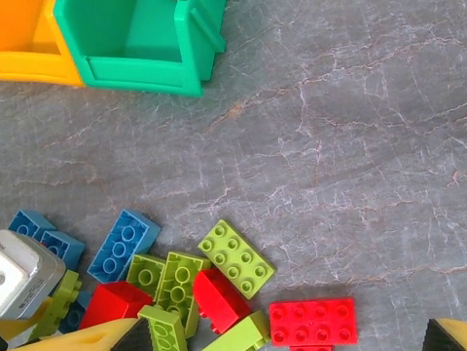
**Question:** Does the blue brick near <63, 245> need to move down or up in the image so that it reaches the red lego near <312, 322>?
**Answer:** down

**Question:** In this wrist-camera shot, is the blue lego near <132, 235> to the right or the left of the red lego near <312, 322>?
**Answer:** left

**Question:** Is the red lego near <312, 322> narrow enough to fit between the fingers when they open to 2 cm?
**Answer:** no

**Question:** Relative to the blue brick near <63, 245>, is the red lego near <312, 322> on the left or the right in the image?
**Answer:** right

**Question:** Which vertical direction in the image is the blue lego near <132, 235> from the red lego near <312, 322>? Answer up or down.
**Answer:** up

